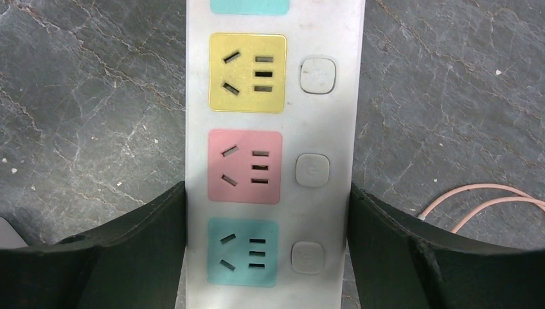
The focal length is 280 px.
The way the white adapter must go, vertically in the frame, to land at the pink outlet at 245,151 is down.
Relative to the teal outlet at 243,239, the yellow outlet at 247,55 is, in the camera's directions, 0.3 centimetres to the right, 8.3 centimetres up and 0.9 centimetres back.
Increasing the gripper's distance from the pink outlet at 245,151 requires a lateral move to the right.
